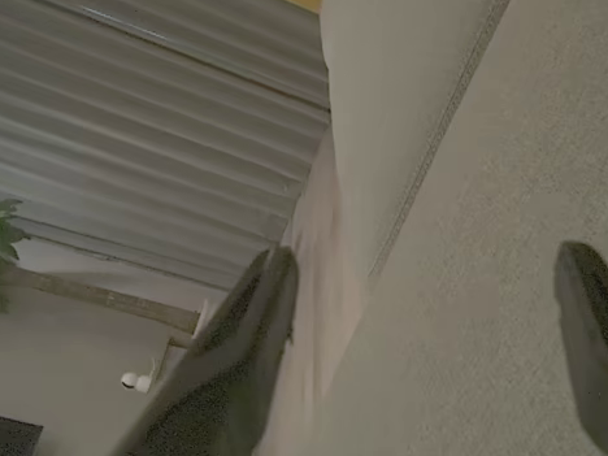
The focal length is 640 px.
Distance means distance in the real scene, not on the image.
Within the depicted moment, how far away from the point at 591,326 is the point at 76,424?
3.370 m

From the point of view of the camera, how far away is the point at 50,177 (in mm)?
4158

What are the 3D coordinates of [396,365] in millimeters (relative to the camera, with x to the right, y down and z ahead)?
(52, 77, 354)

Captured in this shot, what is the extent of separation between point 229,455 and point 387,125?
641 mm

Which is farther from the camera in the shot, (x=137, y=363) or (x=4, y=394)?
(x=137, y=363)

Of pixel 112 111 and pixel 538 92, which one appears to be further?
pixel 112 111

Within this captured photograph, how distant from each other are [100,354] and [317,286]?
4.825 feet

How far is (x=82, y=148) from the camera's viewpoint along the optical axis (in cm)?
407.6

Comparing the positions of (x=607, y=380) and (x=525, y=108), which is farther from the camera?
(x=525, y=108)

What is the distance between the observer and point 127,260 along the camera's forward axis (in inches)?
173.48

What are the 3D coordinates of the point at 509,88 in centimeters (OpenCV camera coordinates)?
(11.0, -7.5, 32.9)

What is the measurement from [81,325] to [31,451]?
36.35 inches

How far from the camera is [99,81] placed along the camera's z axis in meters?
3.897

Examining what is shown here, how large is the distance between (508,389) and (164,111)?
3.908 m

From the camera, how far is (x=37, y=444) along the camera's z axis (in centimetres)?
299.5

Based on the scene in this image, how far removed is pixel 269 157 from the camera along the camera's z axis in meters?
4.084

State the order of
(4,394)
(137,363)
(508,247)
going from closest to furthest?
1. (508,247)
2. (4,394)
3. (137,363)

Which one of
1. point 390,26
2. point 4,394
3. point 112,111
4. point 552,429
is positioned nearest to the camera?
point 552,429

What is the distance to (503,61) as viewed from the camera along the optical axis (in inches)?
14.30

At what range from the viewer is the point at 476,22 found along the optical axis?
57.1 centimetres

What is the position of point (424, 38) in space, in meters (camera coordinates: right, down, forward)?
(0.125, -0.199, 0.656)

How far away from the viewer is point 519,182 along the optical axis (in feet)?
0.915

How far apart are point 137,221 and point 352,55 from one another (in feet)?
11.055
